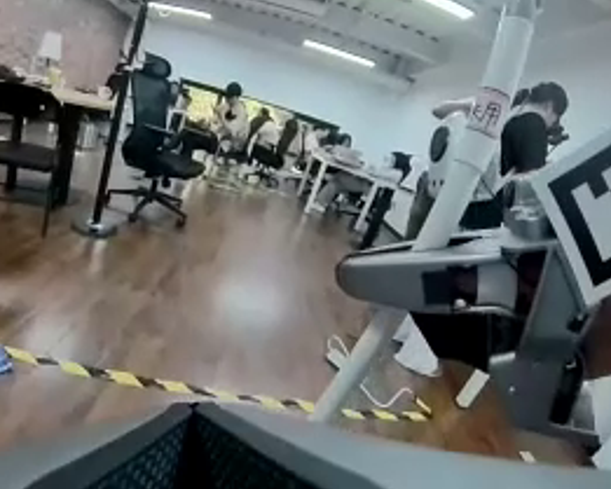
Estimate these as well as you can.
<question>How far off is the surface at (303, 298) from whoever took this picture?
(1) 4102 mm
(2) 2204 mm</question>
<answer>(2) 2204 mm</answer>
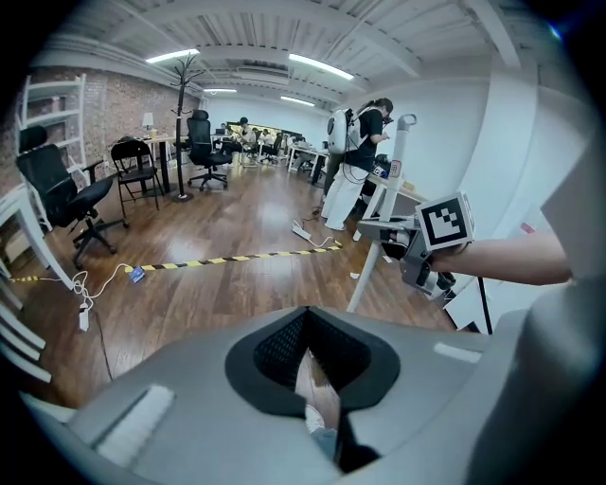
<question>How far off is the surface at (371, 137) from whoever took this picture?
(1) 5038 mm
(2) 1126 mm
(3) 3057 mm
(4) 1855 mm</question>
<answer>(2) 1126 mm</answer>
